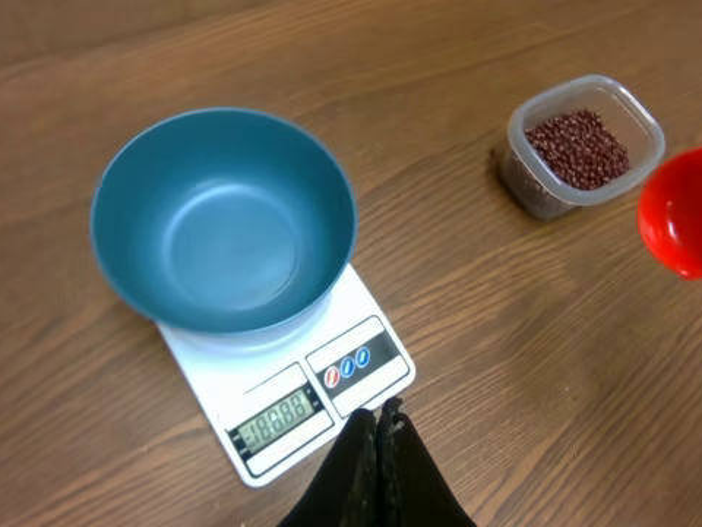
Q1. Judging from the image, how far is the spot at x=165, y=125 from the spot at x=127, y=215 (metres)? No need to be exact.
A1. I get 0.07 m.

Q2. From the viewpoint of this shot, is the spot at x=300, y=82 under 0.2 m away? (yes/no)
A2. no

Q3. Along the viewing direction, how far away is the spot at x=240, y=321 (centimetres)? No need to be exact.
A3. Around 34 cm.

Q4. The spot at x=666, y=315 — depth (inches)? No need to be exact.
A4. Around 18 in.

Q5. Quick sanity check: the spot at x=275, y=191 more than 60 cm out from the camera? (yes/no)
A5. no

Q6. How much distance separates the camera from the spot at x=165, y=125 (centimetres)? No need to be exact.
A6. Maybe 33 cm.

